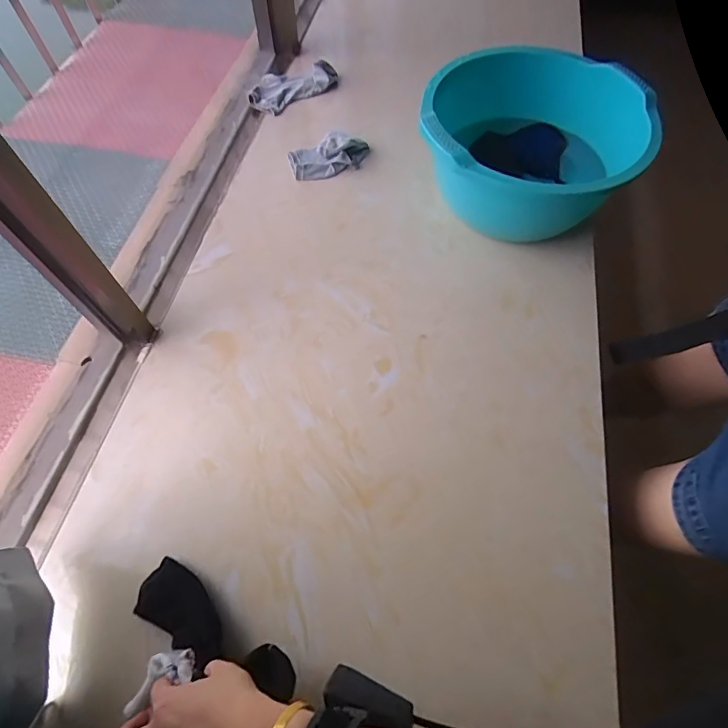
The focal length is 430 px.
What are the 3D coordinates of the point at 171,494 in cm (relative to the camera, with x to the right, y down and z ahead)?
(-24.1, 16.3, 53.3)

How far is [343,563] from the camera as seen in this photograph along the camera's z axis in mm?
503

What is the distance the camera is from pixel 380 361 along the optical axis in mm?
630

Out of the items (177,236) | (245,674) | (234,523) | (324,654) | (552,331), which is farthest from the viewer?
(177,236)

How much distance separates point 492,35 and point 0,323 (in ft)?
4.61

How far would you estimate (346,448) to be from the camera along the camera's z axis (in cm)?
56.6

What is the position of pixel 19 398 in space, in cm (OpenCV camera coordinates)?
(-54.7, 5.5, 67.8)

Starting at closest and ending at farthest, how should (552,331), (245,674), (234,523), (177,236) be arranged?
1. (245,674)
2. (234,523)
3. (552,331)
4. (177,236)

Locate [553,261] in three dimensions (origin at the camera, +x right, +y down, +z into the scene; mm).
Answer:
(322, -175, 728)

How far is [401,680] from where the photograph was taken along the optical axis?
0.45 metres

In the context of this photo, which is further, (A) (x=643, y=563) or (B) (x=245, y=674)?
(A) (x=643, y=563)

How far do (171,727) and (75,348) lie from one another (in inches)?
20.64

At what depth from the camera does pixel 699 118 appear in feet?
5.81

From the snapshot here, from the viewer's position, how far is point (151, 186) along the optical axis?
0.88 m

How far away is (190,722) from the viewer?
0.33m

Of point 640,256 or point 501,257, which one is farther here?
point 640,256

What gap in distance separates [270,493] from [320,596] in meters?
0.13

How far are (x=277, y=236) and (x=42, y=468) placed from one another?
48.3cm

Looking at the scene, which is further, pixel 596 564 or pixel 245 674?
pixel 596 564

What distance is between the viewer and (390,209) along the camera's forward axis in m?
0.78

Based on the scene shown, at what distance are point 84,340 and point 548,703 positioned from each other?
29.82 inches

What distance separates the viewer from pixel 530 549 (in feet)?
1.69

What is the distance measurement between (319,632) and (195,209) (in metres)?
0.70
